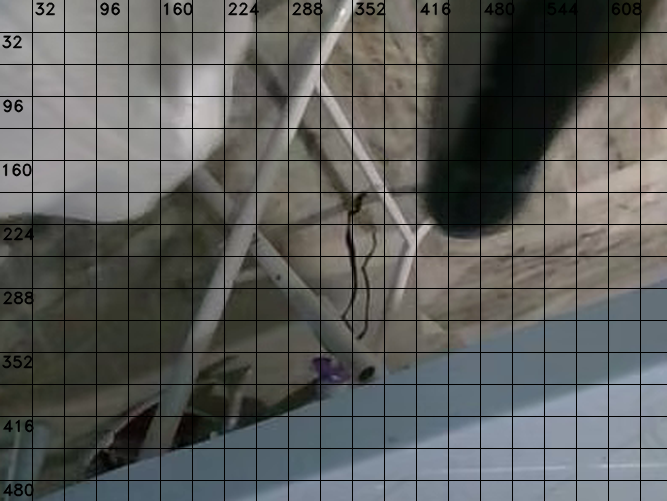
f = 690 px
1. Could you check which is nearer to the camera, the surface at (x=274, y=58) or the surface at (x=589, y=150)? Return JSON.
{"result": "surface at (x=274, y=58)"}
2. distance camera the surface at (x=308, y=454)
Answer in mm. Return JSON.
{"result_mm": 345}
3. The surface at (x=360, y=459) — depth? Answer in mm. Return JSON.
{"result_mm": 335}
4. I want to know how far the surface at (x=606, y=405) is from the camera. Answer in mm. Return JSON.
{"result_mm": 328}
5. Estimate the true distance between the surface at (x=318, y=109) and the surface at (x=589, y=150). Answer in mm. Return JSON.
{"result_mm": 511}
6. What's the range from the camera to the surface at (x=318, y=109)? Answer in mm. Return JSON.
{"result_mm": 1086}
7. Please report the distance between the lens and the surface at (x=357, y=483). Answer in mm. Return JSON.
{"result_mm": 355}
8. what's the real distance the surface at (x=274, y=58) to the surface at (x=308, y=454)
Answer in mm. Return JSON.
{"result_mm": 762}
